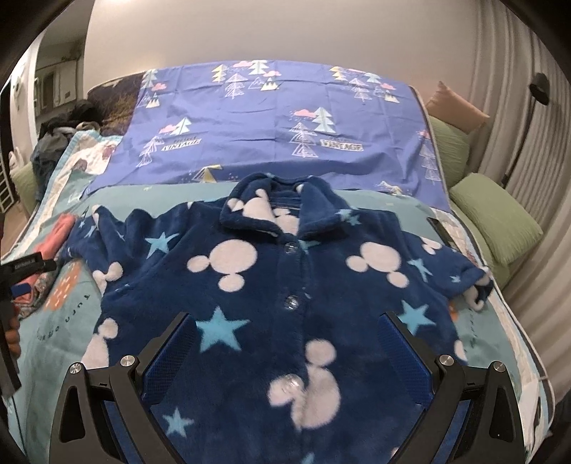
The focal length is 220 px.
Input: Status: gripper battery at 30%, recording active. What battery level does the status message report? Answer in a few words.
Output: 30%
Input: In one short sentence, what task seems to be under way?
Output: Someone or a robot seems to be laying out or folding a garment on a bed.
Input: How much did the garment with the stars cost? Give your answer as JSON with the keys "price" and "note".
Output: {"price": null, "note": "The price can't be told from the photo."}
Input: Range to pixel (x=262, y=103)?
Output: Its depth is about 30.5 inches.
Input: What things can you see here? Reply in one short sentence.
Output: I can see a patterned garment laid out on a bed, a tree-print cloth, green cushions, a curtain and black gripper parts.
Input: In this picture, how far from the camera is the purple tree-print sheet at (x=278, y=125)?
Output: Its depth is about 28.6 inches.
